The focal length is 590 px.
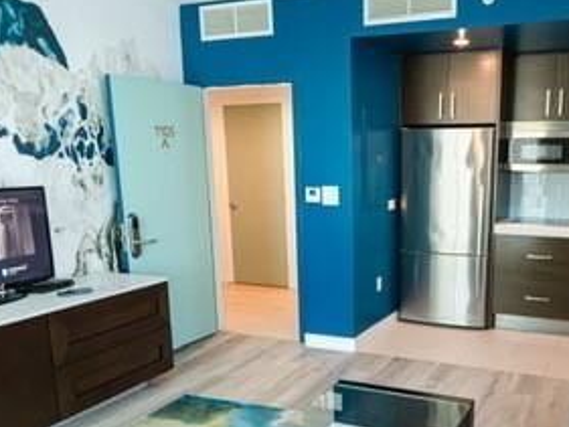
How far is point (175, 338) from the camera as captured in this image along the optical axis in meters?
4.43

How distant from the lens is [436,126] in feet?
16.1

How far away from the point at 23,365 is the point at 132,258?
1316 millimetres

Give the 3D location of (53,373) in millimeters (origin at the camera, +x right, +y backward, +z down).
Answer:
(-1163, -3180, 841)

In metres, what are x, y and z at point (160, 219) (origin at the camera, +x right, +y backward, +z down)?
(-0.85, -4.44, 0.07)

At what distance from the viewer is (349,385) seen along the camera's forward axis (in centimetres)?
289

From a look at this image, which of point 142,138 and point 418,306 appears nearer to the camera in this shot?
point 142,138

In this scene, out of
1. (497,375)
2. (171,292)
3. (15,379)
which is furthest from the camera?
(171,292)

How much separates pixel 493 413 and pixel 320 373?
124 centimetres

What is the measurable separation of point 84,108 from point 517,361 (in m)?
3.37

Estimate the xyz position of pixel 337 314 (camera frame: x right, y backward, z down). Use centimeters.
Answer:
(42, -451, 79)

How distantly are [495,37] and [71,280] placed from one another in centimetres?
318

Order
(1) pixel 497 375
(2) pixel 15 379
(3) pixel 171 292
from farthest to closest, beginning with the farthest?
1. (3) pixel 171 292
2. (1) pixel 497 375
3. (2) pixel 15 379

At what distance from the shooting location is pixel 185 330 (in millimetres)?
4542

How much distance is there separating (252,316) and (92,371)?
2326mm

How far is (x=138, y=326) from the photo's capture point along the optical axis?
12.1 feet

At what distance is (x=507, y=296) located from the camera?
4.70m

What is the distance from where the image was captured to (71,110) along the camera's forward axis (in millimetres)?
4056

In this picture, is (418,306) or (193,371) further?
(418,306)

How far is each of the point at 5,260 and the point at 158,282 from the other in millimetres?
837

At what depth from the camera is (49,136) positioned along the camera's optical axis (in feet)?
12.9

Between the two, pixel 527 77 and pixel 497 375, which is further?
pixel 527 77

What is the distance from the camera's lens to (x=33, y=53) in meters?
3.84
